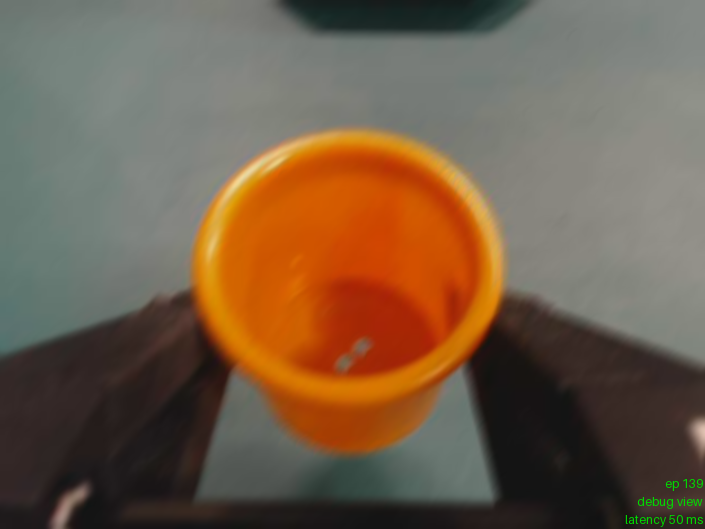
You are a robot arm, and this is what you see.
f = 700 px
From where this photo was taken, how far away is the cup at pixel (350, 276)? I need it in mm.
Estimated at 159 mm.
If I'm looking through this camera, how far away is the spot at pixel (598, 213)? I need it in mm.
I'd estimate 195 mm.
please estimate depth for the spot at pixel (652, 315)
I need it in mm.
184 mm or so.
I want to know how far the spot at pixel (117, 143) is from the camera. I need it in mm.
It's about 206 mm away.
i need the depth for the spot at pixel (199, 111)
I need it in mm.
I'd say 210 mm.
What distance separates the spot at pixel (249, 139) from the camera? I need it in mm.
Approximately 206 mm.
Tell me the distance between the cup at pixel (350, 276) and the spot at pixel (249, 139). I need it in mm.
I'd say 68 mm.
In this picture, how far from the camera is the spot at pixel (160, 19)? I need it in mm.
About 222 mm from the camera.
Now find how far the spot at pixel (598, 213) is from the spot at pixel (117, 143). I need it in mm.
My estimate is 140 mm.
